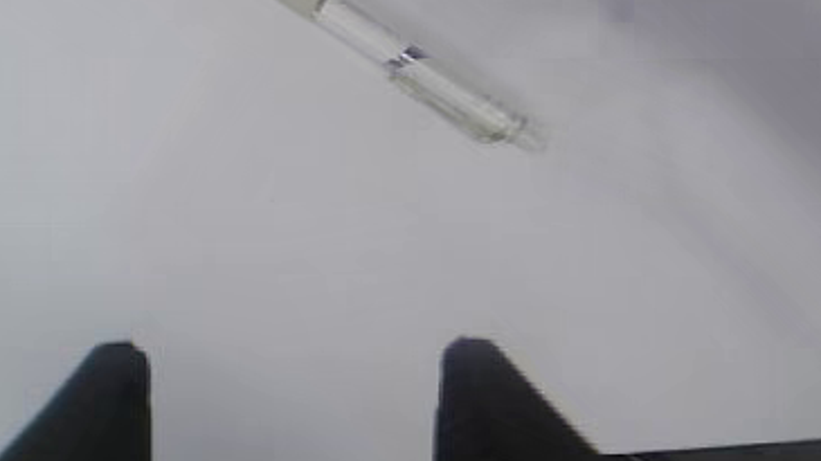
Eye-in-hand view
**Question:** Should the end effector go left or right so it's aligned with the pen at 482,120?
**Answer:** right

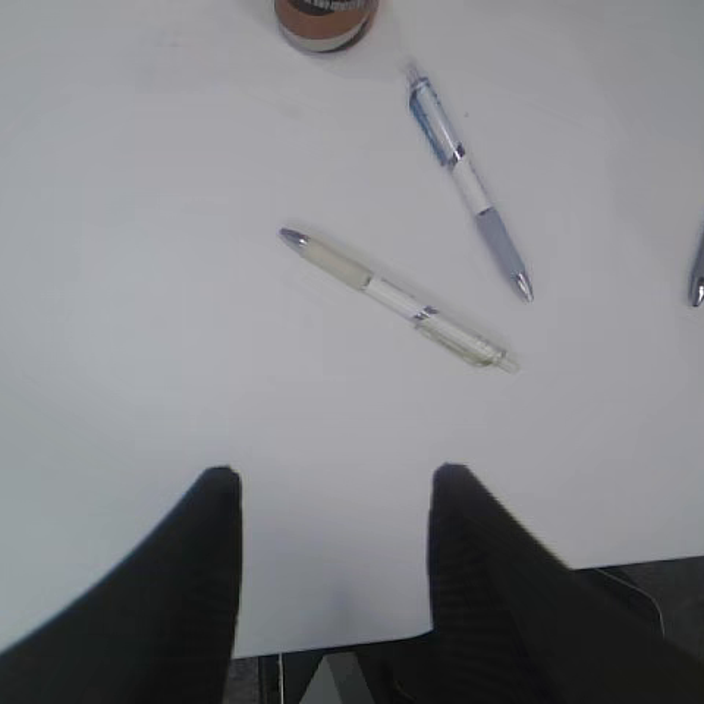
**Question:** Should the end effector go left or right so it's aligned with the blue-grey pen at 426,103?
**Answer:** right

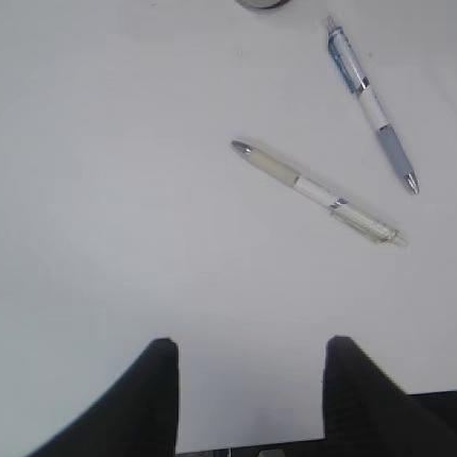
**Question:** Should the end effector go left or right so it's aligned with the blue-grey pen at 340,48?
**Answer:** right

